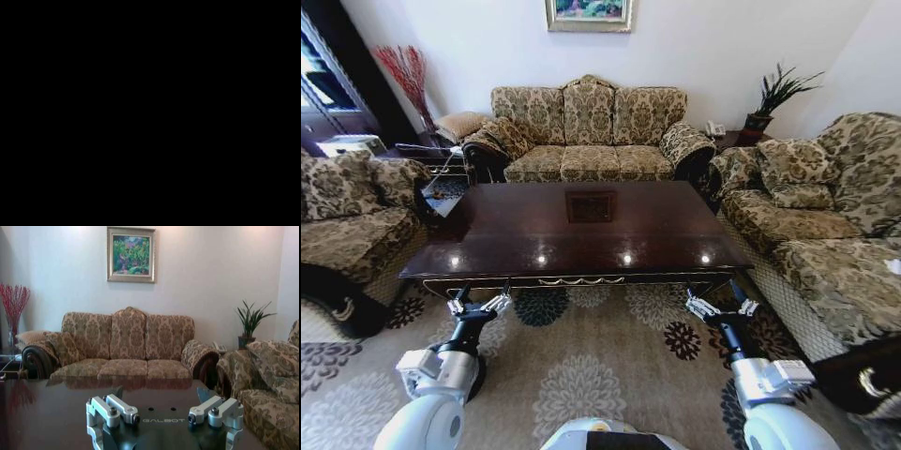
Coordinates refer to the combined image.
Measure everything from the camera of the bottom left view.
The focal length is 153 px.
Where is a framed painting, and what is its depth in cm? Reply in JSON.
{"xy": [131, 255], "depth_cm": 256.8}
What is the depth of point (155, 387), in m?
1.255
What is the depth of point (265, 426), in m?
1.088
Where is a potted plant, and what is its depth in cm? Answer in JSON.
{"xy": [249, 321], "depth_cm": 248.1}
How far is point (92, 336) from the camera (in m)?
2.322
